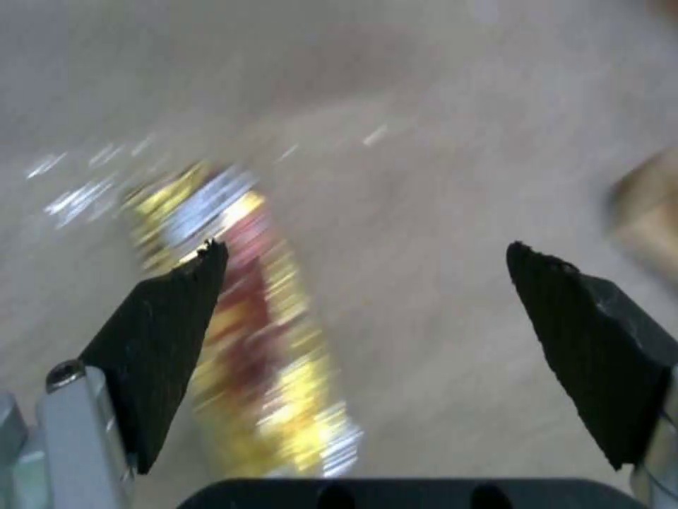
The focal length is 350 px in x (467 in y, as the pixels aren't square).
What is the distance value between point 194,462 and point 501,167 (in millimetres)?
350

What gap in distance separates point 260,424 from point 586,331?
15.3cm

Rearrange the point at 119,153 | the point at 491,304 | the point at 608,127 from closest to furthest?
the point at 119,153, the point at 491,304, the point at 608,127

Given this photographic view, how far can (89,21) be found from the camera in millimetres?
277

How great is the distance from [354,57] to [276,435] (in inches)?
11.83

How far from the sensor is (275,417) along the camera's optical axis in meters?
0.19

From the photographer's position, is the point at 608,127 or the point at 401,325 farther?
the point at 608,127

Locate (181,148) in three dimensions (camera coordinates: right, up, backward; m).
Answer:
(-0.117, 0.060, -0.254)

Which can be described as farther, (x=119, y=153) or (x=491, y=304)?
(x=491, y=304)

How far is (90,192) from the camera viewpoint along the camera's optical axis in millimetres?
219

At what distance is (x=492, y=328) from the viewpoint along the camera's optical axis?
0.28m

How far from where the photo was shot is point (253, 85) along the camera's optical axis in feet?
1.00

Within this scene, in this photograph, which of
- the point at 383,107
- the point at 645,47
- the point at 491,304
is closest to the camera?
the point at 491,304

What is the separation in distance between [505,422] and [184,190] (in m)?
0.25

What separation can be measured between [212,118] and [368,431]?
0.695 ft

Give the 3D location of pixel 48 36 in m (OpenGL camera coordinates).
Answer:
(-0.219, 0.125, -0.259)

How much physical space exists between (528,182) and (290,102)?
26.3 centimetres

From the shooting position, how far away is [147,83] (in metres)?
0.27

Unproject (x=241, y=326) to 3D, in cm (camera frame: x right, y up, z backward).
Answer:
(-5.8, -3.1, -20.5)

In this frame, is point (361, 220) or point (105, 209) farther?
point (361, 220)

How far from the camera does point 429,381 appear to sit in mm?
240

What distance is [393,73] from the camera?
14.96 inches

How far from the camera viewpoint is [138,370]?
0.07 meters
